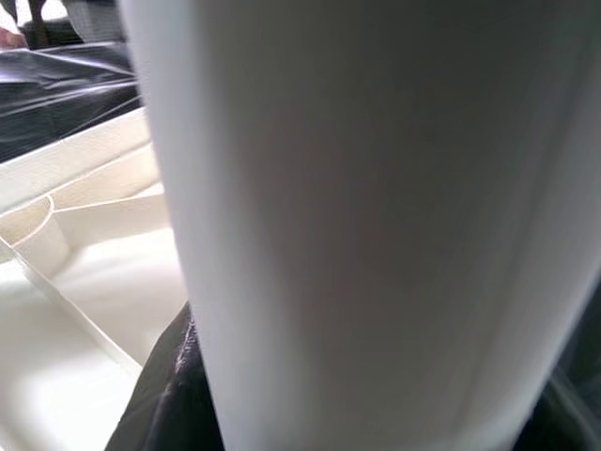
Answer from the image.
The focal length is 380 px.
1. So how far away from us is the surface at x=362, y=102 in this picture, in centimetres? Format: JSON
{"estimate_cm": 4.2}
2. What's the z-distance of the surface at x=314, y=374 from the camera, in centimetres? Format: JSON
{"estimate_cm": 5.7}
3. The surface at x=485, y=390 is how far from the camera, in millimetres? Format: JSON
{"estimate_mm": 61}
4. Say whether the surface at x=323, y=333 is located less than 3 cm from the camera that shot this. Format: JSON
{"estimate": false}
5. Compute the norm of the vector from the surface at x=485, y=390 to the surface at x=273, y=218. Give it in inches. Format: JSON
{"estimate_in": 1.8}
